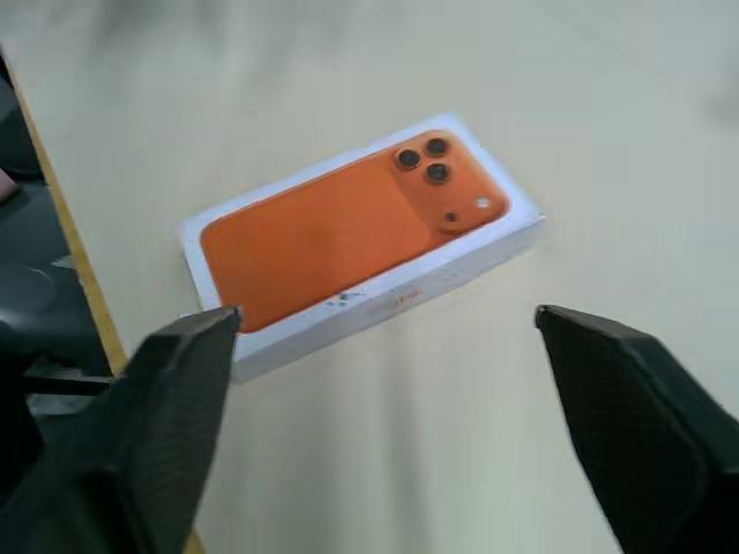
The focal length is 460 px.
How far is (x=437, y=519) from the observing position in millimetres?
178

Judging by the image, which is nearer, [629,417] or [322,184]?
[629,417]

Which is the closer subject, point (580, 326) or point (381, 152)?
point (580, 326)

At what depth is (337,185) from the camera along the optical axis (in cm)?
22.9

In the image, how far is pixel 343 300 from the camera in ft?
0.649

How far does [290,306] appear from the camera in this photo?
7.80 inches

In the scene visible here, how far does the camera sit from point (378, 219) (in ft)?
0.709

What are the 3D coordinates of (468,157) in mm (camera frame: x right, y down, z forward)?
(53, -60, 231)

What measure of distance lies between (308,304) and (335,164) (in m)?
0.080

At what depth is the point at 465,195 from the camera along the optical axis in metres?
0.219

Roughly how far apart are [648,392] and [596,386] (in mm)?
13

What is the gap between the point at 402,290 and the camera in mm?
205

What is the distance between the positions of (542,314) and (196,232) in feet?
0.568

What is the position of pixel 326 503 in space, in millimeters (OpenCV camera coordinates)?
(-15, 94, 187)

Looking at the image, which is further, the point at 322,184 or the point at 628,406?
the point at 322,184

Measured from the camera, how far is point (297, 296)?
20.0 cm

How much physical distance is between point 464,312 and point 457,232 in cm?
4.0

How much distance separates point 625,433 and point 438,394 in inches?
5.36

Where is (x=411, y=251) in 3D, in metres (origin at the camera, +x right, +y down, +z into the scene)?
(0.022, -0.012, 0.207)

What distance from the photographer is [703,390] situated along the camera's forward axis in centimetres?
6.4

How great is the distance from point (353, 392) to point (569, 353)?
0.443 ft
